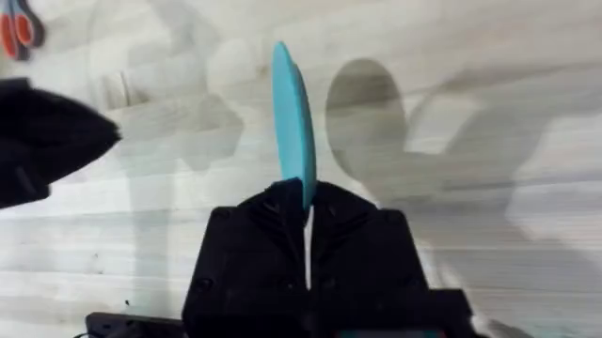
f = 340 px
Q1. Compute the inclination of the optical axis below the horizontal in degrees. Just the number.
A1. 66

